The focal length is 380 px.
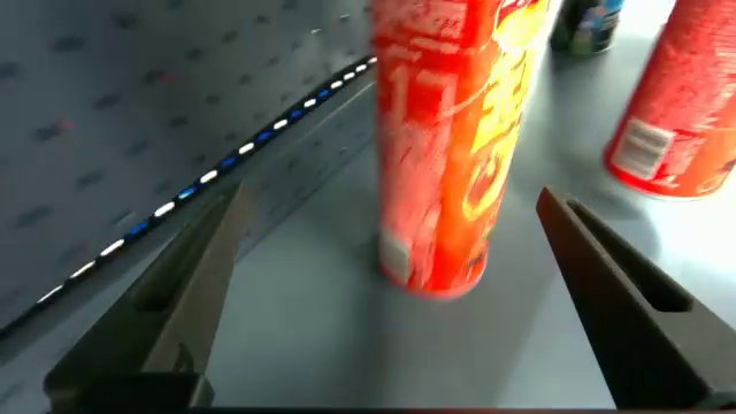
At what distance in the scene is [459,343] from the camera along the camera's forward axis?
199 millimetres

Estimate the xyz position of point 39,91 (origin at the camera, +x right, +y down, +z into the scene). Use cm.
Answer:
(-12.6, -4.6, 14.2)

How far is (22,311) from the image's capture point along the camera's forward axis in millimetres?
171

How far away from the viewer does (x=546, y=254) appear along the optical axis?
0.235 meters

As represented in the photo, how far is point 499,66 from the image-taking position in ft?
0.400

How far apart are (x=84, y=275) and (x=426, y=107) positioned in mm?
183

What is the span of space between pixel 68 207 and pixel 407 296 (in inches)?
6.89

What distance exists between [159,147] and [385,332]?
153mm

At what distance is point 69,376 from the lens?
0.206ft

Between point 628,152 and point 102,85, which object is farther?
point 628,152

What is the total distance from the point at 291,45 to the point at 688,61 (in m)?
0.218

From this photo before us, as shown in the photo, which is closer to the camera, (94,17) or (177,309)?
(177,309)

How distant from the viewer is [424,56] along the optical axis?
0.398 ft

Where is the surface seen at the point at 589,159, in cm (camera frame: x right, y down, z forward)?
(17.6, -4.1, 29.7)

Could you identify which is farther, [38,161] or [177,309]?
[38,161]

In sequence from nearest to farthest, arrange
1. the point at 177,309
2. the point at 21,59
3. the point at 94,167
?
the point at 177,309
the point at 21,59
the point at 94,167

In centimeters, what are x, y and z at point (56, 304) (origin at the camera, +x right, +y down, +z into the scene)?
(-14.9, 4.4, 17.7)

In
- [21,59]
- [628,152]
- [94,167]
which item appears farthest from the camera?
[628,152]

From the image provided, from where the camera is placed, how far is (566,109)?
0.347 m

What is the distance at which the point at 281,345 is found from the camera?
0.663 feet

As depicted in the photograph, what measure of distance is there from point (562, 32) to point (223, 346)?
44.0 cm

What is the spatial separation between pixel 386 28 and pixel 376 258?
0.146m

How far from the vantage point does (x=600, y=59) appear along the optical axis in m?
0.408
